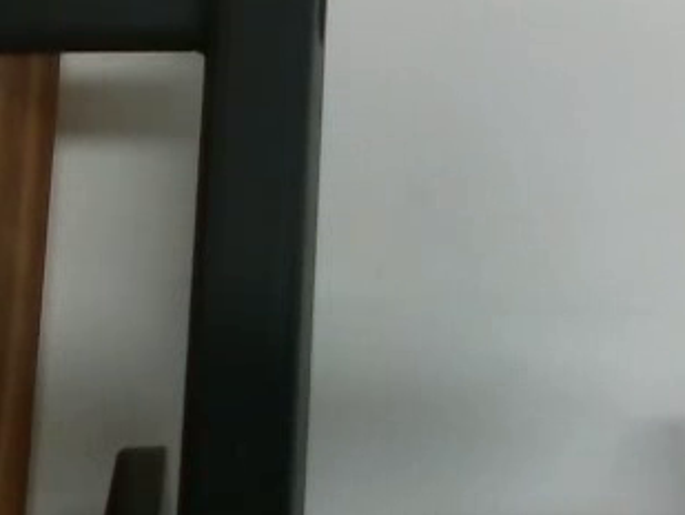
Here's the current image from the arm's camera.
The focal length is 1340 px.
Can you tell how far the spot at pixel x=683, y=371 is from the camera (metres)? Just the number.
0.216
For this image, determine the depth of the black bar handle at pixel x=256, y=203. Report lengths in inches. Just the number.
6.5
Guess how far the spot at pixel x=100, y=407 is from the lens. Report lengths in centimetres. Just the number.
22.8
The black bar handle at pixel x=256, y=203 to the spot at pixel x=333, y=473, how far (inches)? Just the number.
2.8
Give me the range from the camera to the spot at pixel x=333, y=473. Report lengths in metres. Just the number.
0.221
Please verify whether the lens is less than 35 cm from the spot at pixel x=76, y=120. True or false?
true
